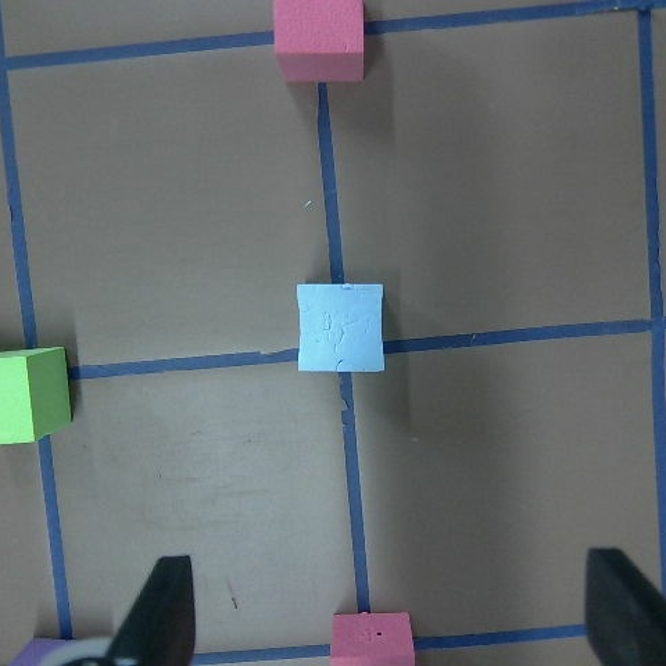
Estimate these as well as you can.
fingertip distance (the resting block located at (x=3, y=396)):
37 centimeters.
